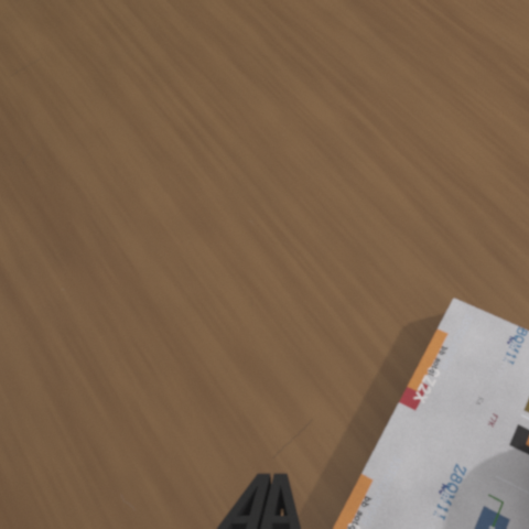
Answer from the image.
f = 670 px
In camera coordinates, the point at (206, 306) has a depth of 291 mm.
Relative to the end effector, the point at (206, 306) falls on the left.
